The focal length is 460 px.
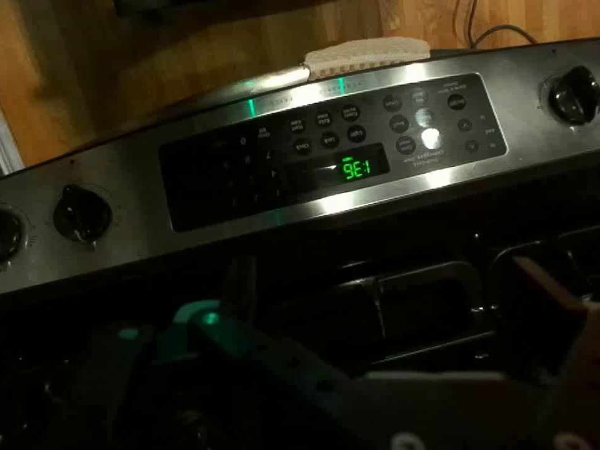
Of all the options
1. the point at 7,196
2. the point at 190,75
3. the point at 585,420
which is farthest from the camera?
the point at 190,75

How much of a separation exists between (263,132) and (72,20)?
987 mm

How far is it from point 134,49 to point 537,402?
126.6cm

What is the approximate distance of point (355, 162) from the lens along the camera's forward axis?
0.409 metres

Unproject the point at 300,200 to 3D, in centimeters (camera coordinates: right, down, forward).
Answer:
(0.0, -2.2, 40.2)

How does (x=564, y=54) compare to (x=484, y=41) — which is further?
(x=484, y=41)

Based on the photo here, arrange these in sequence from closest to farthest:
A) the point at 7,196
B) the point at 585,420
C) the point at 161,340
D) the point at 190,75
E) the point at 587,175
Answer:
the point at 585,420, the point at 161,340, the point at 7,196, the point at 587,175, the point at 190,75

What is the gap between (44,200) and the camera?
15.03 inches

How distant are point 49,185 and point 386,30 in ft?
3.527

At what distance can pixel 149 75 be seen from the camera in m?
1.183

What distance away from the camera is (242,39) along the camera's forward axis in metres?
1.189

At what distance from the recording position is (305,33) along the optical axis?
3.961 ft

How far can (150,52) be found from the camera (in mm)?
1168

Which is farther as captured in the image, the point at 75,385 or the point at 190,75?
the point at 190,75

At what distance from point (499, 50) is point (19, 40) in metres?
1.151

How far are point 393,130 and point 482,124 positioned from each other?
3.26 inches

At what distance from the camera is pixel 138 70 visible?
1.176m

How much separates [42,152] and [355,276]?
1097 mm

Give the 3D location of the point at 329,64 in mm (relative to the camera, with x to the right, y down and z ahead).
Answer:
(35, -193, 552)

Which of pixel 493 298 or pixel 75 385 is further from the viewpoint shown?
pixel 493 298

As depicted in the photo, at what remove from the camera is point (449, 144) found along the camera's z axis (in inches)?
16.41

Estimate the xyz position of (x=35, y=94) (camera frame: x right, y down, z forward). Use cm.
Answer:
(-67.3, -33.2, 115.6)

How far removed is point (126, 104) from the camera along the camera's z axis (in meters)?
1.195
